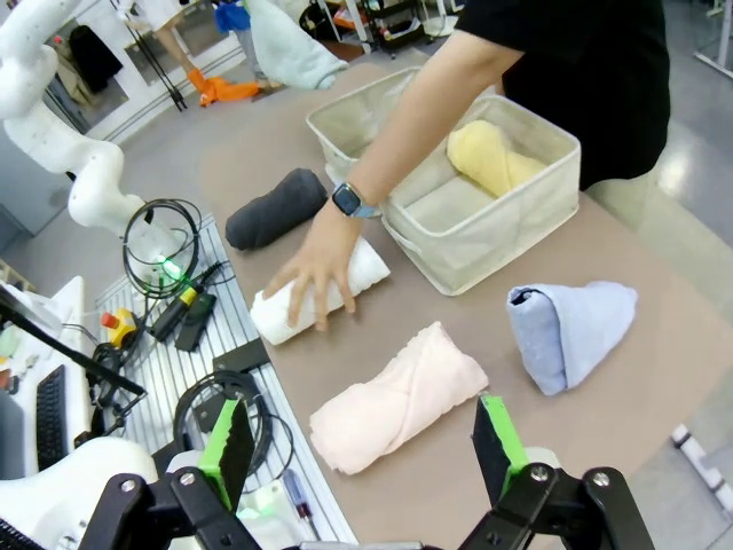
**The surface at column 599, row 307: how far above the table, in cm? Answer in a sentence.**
Its height is 9.9 centimeters.

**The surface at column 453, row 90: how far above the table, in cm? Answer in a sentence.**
Its height is 25.5 centimeters.

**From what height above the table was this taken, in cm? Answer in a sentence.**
It's 53.7 centimeters up.

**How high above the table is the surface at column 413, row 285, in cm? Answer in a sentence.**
It's 0.0 centimeters up.

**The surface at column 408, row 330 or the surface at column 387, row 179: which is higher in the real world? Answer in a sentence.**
The surface at column 387, row 179 is higher.

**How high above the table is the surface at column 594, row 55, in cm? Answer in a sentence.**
It's 22.9 centimeters up.

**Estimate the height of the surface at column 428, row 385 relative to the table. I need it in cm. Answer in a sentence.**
Its height is 7.6 centimeters.

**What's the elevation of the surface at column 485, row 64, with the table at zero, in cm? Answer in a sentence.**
Its height is 27.9 centimeters.

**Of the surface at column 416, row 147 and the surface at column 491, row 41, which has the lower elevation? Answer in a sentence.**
The surface at column 416, row 147 is lower.

